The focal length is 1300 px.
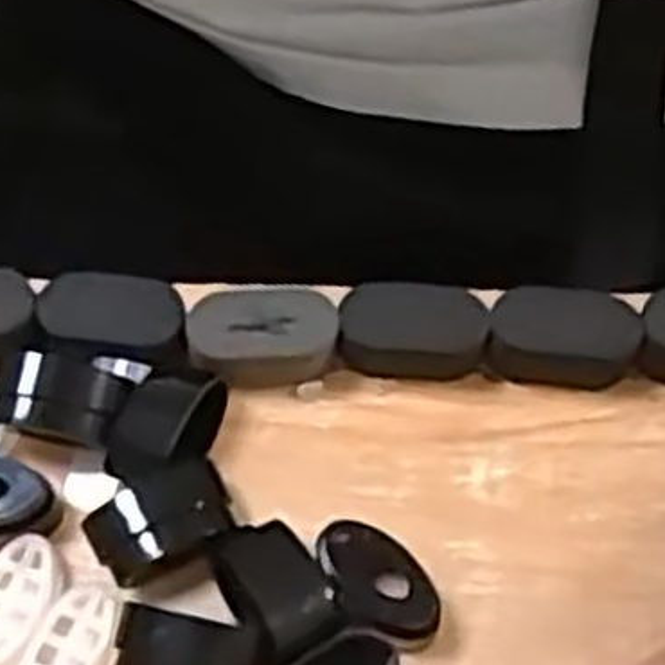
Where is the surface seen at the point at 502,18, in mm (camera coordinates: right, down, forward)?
(53, -97, 396)

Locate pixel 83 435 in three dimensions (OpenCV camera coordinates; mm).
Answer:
(-62, 26, 328)

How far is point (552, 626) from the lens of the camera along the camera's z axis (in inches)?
12.36

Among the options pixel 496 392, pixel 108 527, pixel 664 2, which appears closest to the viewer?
pixel 108 527

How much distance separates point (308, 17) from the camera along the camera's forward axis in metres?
0.403

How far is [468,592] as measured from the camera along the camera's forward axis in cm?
31.7

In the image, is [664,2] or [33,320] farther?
[664,2]

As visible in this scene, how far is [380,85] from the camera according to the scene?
0.420 meters

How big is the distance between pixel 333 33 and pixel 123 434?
15.7 centimetres

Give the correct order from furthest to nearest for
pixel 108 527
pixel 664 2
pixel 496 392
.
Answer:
pixel 664 2, pixel 496 392, pixel 108 527

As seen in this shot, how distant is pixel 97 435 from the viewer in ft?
1.068

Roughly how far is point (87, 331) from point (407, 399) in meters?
0.085

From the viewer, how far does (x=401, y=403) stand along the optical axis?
1.114 ft

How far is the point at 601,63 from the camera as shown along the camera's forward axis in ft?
1.288

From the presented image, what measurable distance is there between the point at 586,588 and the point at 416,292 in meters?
0.083

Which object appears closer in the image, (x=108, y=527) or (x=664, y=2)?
(x=108, y=527)

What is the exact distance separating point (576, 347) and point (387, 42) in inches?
5.24

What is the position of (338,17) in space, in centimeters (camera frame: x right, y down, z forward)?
(0.2, -9.9, 40.2)

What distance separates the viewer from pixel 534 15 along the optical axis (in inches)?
15.46

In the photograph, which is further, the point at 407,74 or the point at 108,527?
the point at 407,74

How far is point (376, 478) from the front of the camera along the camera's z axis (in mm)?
332

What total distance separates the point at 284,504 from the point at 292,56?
0.156 m
